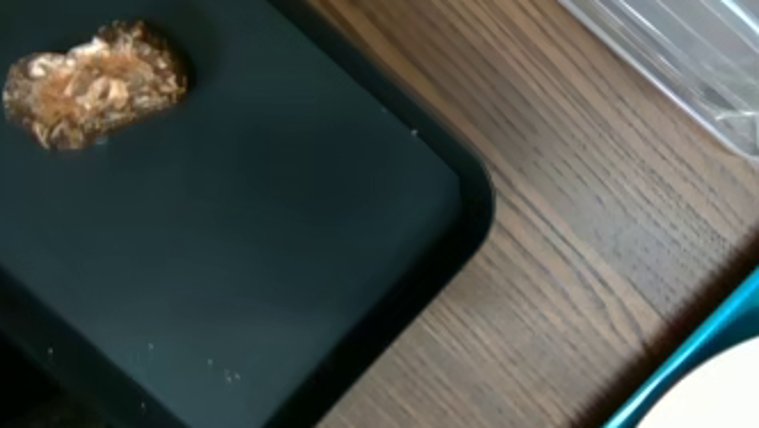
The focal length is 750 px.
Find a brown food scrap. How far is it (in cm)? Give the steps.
Position in the image: (83, 92)
Opposite edges: (10, 119), (176, 54)
Span in the image = sqrt((176 - 10)^2 + (119 - 54)^2) = 178 px
Real span: about 6.7 cm
Depth = focal length * real span / span in the image = 750 * 6.7 / 178 = 28.2 cm
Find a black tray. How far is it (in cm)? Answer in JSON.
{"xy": [179, 273], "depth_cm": 29.6}
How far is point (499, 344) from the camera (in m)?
0.30
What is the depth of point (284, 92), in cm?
29.5
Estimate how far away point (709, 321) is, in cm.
29.3
